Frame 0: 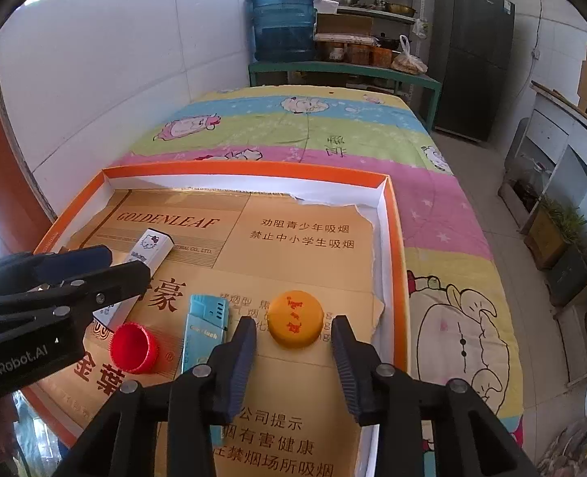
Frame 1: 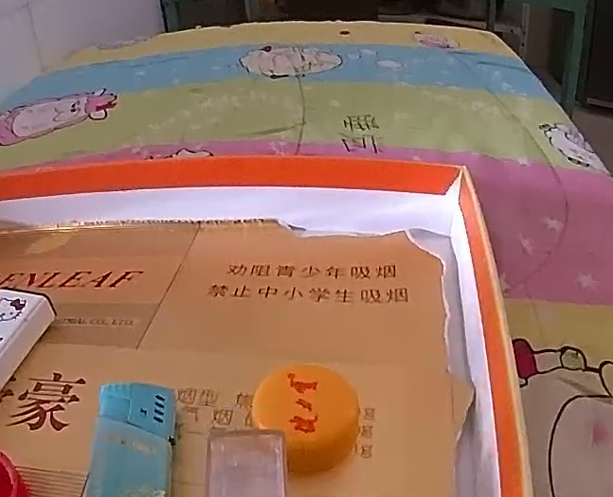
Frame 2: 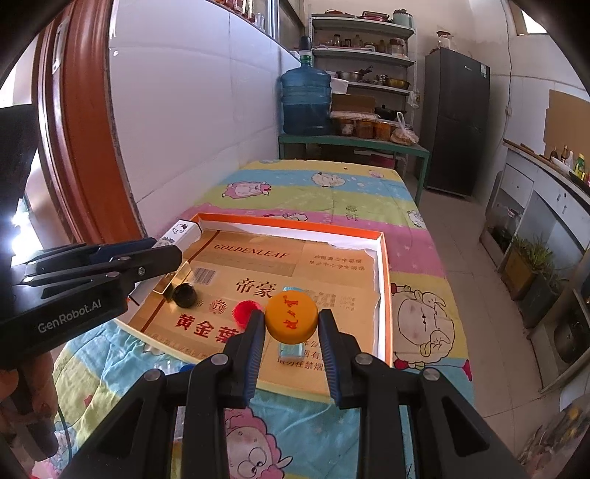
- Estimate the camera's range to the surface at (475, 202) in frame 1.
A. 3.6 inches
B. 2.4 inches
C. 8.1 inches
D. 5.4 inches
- C.
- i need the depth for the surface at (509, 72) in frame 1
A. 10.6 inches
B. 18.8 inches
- B.
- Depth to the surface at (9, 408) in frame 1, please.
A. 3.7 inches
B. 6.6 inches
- B.
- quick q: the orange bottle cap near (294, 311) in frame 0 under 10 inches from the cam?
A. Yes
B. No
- A.
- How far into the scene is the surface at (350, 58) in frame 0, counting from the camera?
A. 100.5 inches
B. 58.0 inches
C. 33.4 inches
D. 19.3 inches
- C.
